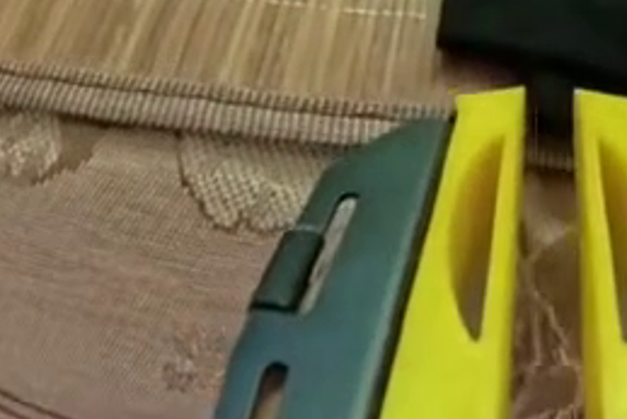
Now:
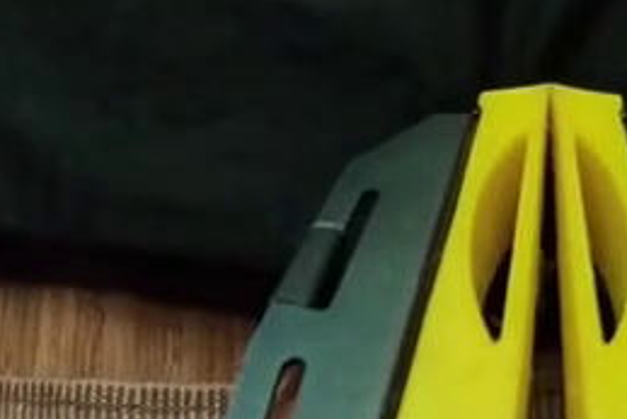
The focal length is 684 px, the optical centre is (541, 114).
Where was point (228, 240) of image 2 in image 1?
[606, 32]
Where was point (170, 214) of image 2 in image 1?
[559, 9]
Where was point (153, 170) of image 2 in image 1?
out of view
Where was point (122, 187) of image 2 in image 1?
out of view
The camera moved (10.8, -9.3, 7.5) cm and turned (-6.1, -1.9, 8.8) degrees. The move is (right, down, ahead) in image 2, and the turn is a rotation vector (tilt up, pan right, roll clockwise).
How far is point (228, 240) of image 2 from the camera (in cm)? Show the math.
Same point in image 1: (606, 32)
Lens distortion: too large to triangulate
Estimated depth ≈ 16.8 cm
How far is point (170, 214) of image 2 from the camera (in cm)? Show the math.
Same point in image 1: (559, 9)
Lens distortion: too large to triangulate
Estimated depth ≈ 16.9 cm
